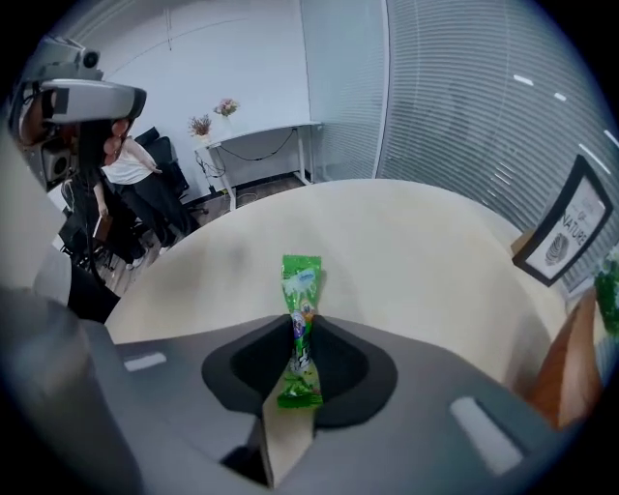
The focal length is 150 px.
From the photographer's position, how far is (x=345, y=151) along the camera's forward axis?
3.397 ft

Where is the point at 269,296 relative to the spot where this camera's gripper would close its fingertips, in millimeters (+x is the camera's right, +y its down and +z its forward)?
(-28, -6, 22)

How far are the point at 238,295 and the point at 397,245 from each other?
18.5 centimetres

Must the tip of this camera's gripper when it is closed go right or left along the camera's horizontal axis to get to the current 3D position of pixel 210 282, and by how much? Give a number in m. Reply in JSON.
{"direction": "left", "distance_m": 0.099}

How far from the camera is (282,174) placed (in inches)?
73.36

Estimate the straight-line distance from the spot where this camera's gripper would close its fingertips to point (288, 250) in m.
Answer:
0.075

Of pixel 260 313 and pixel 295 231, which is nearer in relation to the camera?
pixel 260 313

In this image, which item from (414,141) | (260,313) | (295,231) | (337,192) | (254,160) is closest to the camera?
(260,313)

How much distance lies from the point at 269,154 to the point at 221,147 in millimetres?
535

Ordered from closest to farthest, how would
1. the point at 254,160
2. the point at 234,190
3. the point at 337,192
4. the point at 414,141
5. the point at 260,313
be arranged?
the point at 260,313, the point at 337,192, the point at 414,141, the point at 254,160, the point at 234,190

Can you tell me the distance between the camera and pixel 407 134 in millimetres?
535

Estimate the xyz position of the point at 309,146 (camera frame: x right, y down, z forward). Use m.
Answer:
(0.035, -1.202, 1.580)

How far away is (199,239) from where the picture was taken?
188 millimetres

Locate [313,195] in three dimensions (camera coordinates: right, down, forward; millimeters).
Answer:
(11, -84, 242)

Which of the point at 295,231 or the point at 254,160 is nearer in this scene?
the point at 295,231

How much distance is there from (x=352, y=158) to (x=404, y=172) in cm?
47.5

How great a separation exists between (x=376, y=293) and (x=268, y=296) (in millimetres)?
100

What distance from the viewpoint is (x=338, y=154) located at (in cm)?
113.4

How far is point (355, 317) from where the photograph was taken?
11.1 cm

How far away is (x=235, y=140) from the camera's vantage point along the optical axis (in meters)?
1.247

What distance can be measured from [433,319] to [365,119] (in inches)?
43.00

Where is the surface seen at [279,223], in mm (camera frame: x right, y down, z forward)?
(-39, -29, 197)

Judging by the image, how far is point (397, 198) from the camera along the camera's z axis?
22.6 cm

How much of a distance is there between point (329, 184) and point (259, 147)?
1.606 m

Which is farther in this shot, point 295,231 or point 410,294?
point 295,231

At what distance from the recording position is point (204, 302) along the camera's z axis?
12.5 cm
